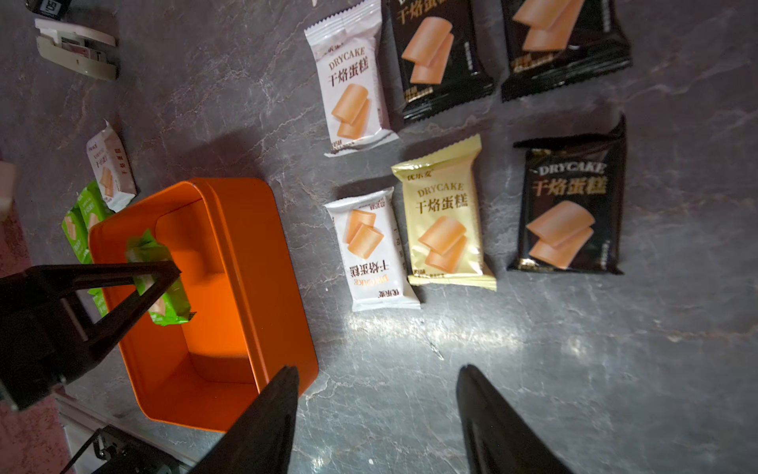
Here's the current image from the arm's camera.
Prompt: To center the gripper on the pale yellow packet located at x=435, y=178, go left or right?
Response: Right

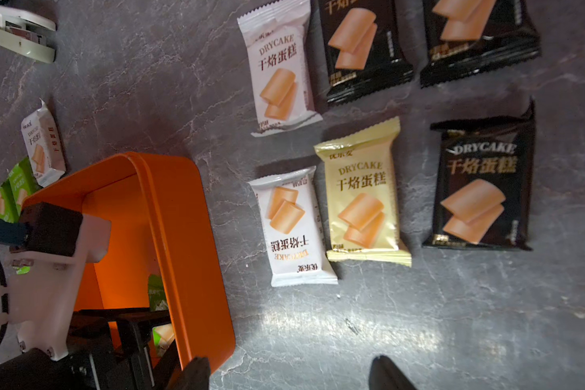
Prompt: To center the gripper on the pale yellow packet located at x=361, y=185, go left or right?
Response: Right

